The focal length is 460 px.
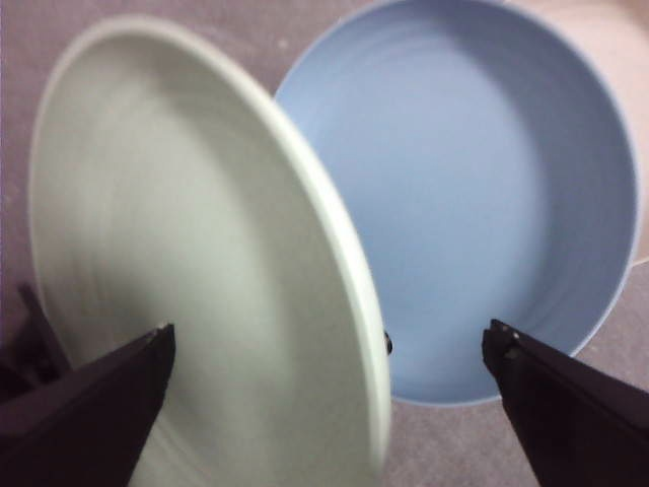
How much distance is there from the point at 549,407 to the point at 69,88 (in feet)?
0.66

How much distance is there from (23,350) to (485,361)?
223 millimetres

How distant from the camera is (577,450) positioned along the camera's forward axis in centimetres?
6.1

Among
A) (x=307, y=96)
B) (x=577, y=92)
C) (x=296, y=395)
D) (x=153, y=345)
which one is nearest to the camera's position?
(x=153, y=345)

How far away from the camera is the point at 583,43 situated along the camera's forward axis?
32.2cm

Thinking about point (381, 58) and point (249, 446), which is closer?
point (249, 446)

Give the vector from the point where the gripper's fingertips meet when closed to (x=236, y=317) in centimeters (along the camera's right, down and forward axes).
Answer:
(-3.3, -0.1, 2.9)

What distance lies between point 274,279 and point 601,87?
145 mm

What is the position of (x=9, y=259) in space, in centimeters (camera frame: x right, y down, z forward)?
(-19.3, 0.9, 27.6)

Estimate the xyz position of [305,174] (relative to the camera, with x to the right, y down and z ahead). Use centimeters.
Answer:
(-0.7, -1.8, 12.0)

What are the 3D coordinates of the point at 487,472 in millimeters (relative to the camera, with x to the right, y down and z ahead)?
(29, 43, 87)

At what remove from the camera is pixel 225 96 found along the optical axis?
14.1cm

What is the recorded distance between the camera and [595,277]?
188mm

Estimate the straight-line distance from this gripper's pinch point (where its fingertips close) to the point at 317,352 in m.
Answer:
0.008

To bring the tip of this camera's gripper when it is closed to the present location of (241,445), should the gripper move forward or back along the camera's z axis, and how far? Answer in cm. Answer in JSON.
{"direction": "forward", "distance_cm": 2.8}

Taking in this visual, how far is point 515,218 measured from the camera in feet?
0.71

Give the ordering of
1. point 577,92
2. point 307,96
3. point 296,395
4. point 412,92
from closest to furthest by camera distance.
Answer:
1. point 296,395
2. point 577,92
3. point 412,92
4. point 307,96

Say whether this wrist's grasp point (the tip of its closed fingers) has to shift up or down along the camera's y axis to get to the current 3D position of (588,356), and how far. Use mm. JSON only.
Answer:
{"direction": "down", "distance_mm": 57}

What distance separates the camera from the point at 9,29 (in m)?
0.37

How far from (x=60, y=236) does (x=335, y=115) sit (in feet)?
0.52

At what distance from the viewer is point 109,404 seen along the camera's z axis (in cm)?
8.2

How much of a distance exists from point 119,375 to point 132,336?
126 mm

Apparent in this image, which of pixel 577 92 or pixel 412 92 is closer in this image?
pixel 577 92

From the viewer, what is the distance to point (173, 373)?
187 millimetres

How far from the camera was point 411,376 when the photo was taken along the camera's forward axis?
24.3cm

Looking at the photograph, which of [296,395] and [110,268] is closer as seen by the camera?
[296,395]

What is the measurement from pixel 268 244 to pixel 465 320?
127mm
